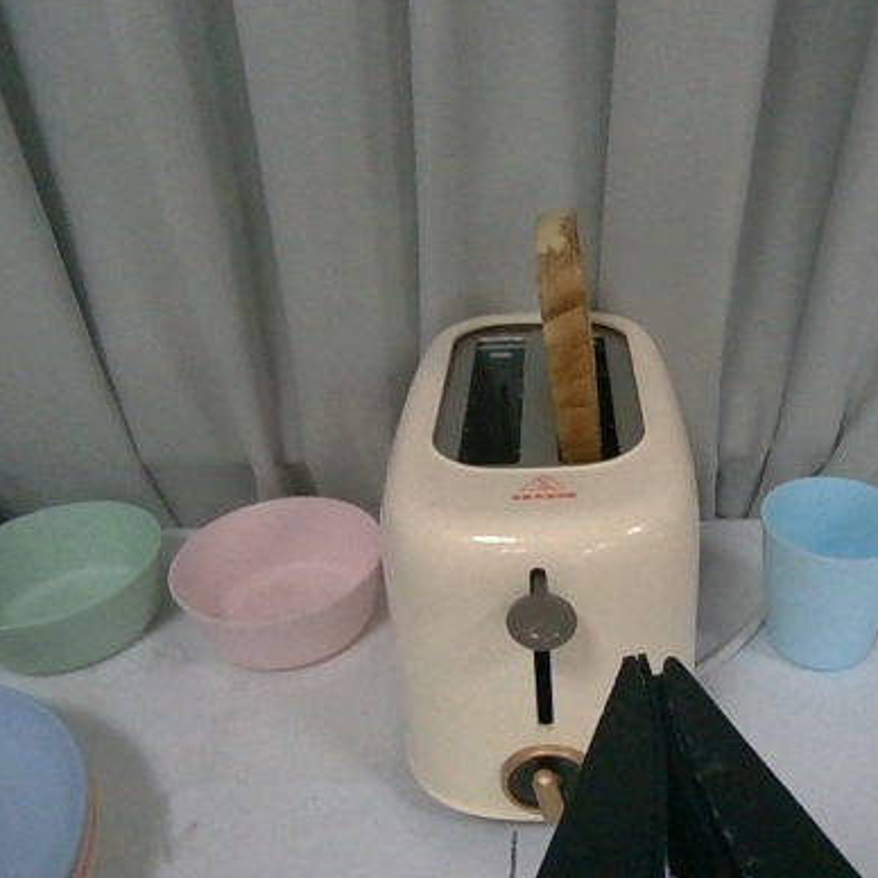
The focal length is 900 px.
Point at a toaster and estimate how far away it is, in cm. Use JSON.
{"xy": [537, 569], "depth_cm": 32.0}
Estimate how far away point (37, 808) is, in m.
0.392
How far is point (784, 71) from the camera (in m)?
0.423
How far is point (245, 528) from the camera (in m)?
0.539
